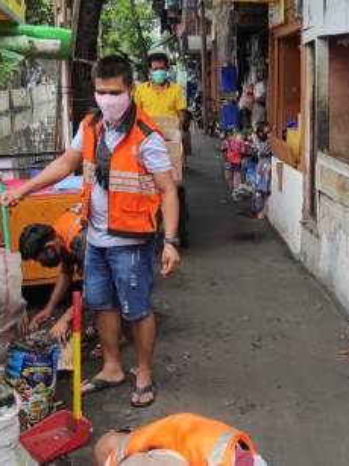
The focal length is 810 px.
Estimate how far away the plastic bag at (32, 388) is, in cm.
402.7
